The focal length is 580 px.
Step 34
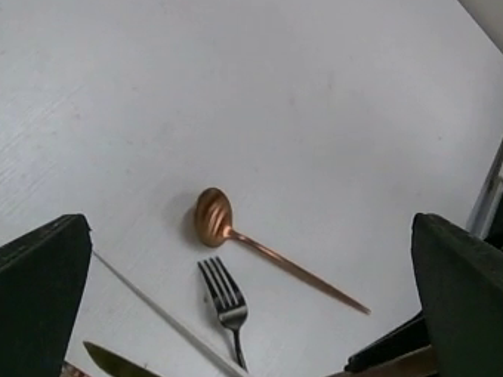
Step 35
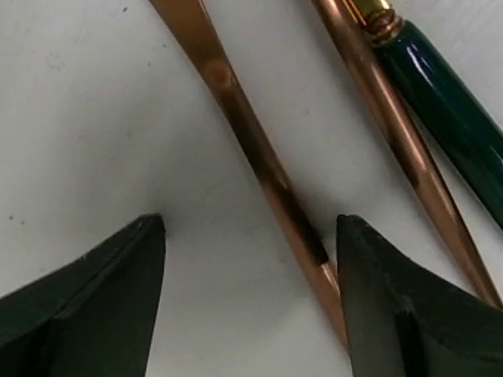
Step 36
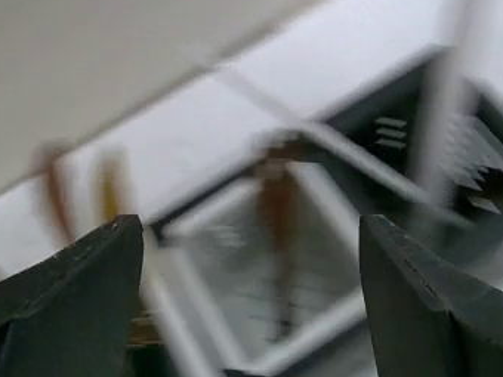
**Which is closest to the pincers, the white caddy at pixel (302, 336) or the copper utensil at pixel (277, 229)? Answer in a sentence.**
When the white caddy at pixel (302, 336) and the copper utensil at pixel (277, 229) are compared by distance to the fingertips, the closer is the white caddy.

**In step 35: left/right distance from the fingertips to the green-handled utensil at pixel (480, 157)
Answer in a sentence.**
The TCP must translate sideways to align with the green-handled utensil at pixel (480, 157), by 5.4 centimetres to the right.

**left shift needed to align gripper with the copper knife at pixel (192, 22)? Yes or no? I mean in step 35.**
yes

